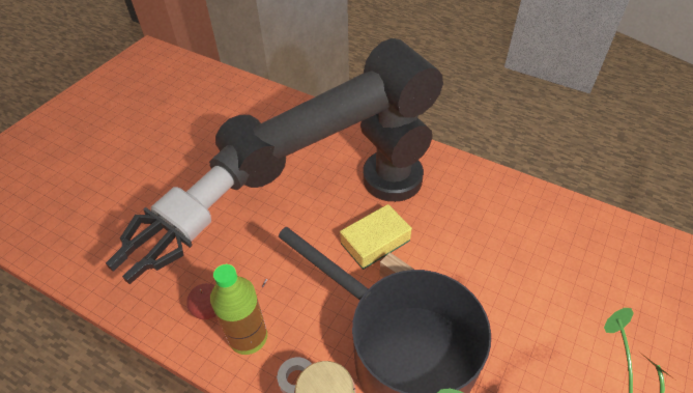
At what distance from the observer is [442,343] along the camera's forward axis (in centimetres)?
83.7

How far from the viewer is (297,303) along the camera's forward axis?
899 mm

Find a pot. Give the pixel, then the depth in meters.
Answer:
(410, 336), 0.848 meters

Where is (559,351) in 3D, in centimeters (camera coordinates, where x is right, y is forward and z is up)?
(35.0, 82.8, -25.3)

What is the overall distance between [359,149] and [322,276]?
0.335 meters

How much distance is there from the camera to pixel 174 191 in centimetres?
88.4

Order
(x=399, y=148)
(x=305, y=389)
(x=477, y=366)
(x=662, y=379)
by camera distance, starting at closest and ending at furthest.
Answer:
(x=662, y=379)
(x=305, y=389)
(x=477, y=366)
(x=399, y=148)

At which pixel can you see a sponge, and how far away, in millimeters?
[375,236], 938 millimeters

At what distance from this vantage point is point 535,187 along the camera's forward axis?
106.4 centimetres

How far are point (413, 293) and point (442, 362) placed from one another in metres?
0.117

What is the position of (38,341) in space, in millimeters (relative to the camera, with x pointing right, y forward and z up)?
(-1095, 1881, -518)

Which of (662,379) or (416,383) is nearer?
(662,379)

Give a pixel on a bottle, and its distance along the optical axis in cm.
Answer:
[238,311], 73.9 cm

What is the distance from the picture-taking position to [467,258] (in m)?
0.951

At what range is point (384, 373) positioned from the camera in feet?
2.648

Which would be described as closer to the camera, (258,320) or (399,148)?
(258,320)

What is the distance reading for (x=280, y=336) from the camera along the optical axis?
85.8cm

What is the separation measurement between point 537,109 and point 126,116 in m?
2.098

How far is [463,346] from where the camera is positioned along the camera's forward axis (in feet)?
2.733

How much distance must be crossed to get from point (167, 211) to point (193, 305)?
6.30 inches
